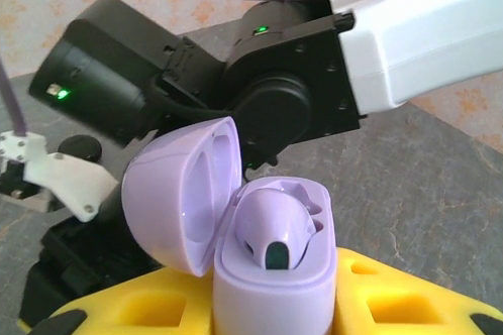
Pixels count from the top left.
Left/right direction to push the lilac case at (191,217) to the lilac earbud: right.
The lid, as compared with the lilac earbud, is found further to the left in the image.
